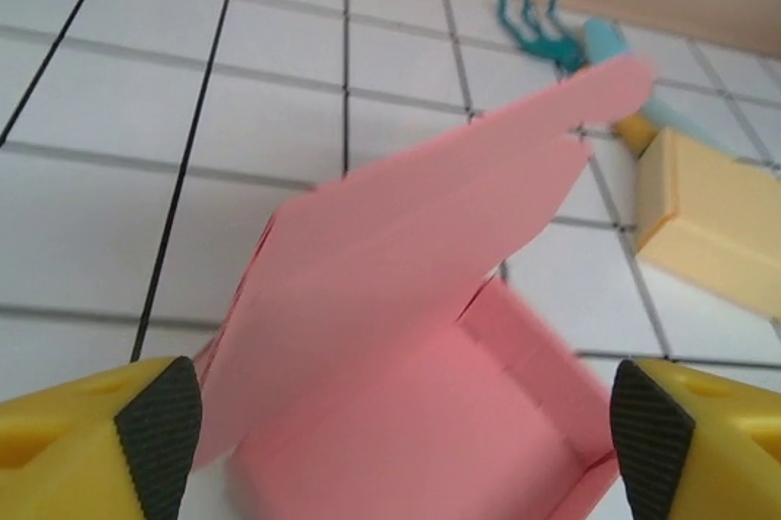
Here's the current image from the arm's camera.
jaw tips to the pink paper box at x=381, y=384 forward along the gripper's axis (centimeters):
14.4
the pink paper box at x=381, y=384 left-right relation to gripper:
left
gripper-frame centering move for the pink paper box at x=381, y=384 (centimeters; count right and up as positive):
-1.0, -15.1
